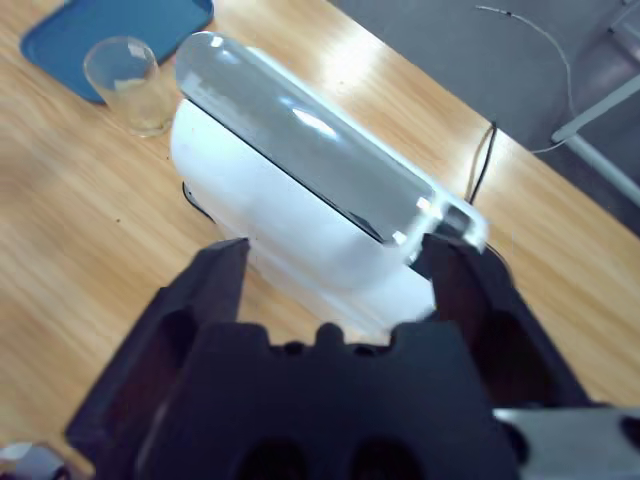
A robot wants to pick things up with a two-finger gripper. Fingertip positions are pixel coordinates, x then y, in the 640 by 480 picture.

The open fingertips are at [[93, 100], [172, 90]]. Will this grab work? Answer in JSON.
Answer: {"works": true}

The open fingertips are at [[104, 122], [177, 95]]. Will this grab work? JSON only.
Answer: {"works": false, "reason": "slips"}

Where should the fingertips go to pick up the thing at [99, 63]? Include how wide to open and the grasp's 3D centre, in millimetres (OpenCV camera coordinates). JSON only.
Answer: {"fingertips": [[90, 98], [168, 68]], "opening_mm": 90, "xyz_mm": [-224, -194, 332]}

